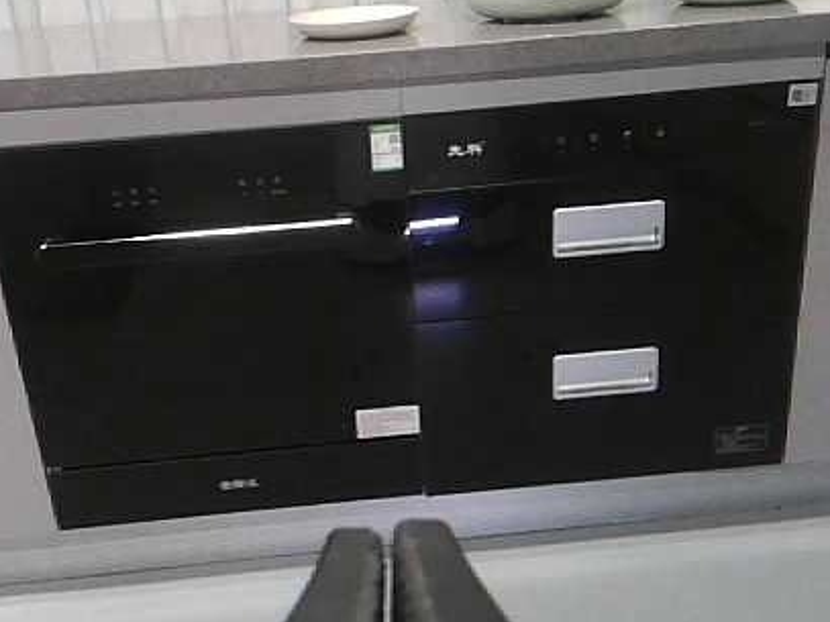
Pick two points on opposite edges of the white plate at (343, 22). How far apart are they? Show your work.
Actual size ≈ 17.4 cm
Edges: (292, 25), (412, 19)
Size in pixels = sqrt((412 - 292)^2 + (25 - 19)^2) = 120 px
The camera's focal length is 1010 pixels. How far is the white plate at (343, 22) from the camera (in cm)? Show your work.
Depth = focal length * actual size / size in pixels = 1010 * 17.4 / 120 = 146.4 cm
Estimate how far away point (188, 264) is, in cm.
143.7
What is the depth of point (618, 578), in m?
1.560
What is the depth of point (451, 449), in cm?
160.5
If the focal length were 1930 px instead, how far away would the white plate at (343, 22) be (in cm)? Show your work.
Depth = focal length * actual size / size in pixels = 1930 * 17.4 / 120 = 279.9 cm
